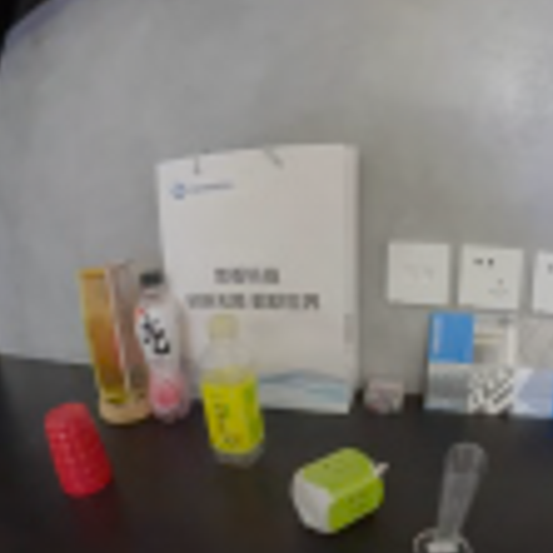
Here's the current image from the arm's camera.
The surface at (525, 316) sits 20.7 inches from the camera.
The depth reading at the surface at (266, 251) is 21.5 inches.
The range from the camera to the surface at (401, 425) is 20.4 inches.
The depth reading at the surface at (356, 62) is 22.3 inches.
